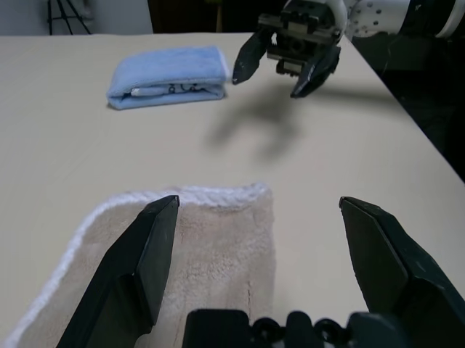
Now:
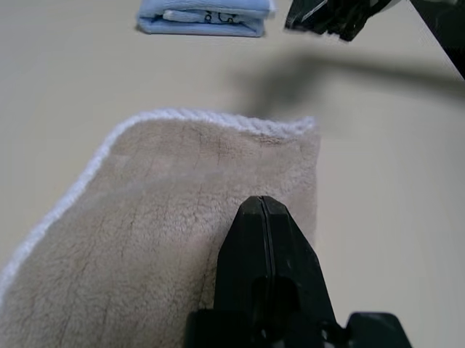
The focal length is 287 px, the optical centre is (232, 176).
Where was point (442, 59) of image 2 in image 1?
[388, 95]
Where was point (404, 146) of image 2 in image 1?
[361, 186]
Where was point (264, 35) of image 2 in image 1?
[225, 96]
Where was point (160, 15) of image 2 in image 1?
[129, 93]
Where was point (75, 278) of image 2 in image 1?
out of view
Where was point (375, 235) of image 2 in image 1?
[342, 281]
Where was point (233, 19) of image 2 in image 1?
[195, 87]
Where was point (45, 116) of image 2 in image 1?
[25, 206]
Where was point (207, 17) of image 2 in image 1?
[171, 88]
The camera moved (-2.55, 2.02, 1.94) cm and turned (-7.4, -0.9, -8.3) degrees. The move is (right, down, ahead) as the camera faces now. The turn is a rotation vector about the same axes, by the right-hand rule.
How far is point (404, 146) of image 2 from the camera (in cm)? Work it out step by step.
In image 1: (361, 186)
Lens distortion: small
With the camera's turn undone = (361, 186) rotated by (7.4, 0.9, 8.3) degrees = (366, 168)
Shift in x = 366 - 404 = -38 px
Pixels from centre = 366 - 232 = 134 px
Depth = (focal length · move right - pixels from centre · move ahead) / shift = (287 · (-2.55) - 134 · 1.94) / (-38) = (-731.85 - 259.96) / (-38) = -991.81 / (-38) = 26.1 cm
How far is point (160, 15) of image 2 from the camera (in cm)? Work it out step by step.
In image 1: (129, 93)
Lens distortion: small
With the camera's turn undone = (129, 93) rotated by (7.4, 0.9, 8.3) degrees = (145, 37)
Shift in y = 37 - 15 = 22 px
Pixels from centre = 37 - 176 = -139 px
Depth = (focal length · move down - pixels from centre · move ahead) / shift = (287 · 2.02 - (-139) · 1.94) / 22 = (579.74 - (-269.66)) / 22 = 849.4 / 22 = 38.6 cm
